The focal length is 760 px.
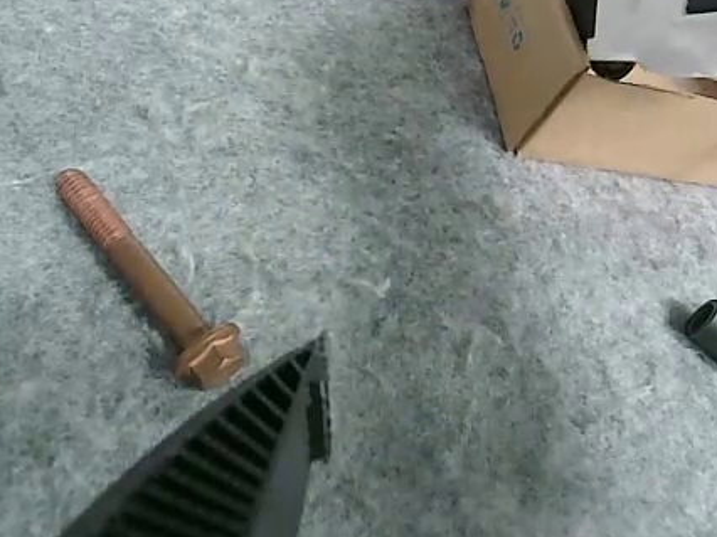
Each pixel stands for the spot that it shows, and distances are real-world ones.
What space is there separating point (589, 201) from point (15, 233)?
20.9 centimetres

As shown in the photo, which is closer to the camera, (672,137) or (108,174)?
(108,174)

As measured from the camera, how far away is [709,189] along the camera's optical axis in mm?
337

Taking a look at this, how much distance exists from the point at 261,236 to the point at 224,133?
0.04 meters

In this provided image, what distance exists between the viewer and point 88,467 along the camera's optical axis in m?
0.19

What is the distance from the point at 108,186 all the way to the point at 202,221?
29mm

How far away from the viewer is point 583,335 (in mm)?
265

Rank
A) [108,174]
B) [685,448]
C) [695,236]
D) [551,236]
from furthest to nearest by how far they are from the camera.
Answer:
[695,236] → [551,236] → [685,448] → [108,174]

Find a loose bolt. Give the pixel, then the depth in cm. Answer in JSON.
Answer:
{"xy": [150, 280], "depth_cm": 20.7}

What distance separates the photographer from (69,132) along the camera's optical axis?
231 mm

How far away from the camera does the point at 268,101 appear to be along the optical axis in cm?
26.6

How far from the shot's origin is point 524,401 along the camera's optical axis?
24.2cm

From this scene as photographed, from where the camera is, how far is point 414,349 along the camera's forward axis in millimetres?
237

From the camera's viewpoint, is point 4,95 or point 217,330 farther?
point 4,95

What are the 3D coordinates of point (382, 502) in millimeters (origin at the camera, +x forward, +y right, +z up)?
(208, 7, -63)

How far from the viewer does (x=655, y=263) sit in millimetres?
298

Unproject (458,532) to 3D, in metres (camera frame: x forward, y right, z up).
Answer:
(0.212, 0.028, -0.073)

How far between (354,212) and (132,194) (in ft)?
0.23
